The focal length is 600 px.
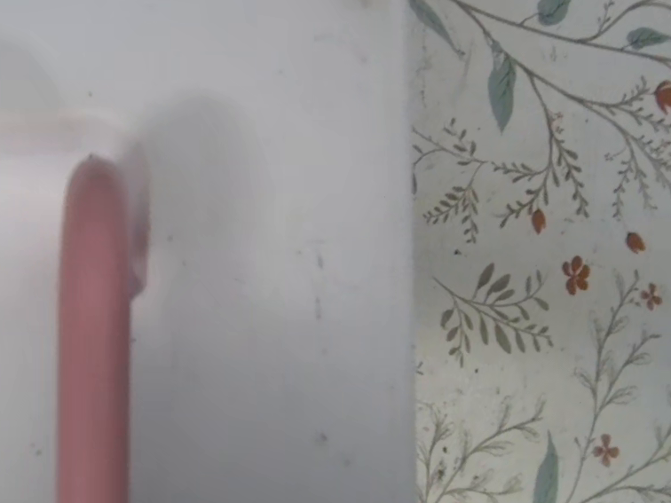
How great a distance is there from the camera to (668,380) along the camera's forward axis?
357mm

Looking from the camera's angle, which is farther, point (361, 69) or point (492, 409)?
point (492, 409)

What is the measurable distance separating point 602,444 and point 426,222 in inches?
5.28

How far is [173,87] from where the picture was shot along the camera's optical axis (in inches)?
4.42

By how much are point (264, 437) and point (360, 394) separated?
22 millimetres

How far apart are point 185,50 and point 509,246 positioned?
233 millimetres

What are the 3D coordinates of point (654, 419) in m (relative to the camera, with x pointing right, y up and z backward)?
(0.147, -0.079, -0.350)

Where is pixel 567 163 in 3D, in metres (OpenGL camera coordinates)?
(0.104, 0.037, -0.344)

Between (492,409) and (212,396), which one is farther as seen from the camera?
(492,409)

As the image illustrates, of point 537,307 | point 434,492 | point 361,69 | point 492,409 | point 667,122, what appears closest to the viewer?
point 361,69

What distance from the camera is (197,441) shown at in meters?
0.105

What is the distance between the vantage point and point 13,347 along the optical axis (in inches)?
3.61

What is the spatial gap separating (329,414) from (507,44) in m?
0.257

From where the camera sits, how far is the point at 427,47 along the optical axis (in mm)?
311

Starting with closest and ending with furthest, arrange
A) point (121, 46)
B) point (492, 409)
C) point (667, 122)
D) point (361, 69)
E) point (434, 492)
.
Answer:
point (121, 46), point (361, 69), point (434, 492), point (492, 409), point (667, 122)

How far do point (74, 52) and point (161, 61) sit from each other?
16mm

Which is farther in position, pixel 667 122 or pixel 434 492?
pixel 667 122

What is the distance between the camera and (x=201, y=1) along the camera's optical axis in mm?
117

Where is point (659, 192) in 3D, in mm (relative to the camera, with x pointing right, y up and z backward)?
(151, 24, -370)

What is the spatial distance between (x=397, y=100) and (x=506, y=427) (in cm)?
20.9

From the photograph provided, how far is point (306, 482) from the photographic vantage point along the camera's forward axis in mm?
116

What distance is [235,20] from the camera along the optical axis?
0.121 m

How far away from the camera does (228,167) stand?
11.6 centimetres
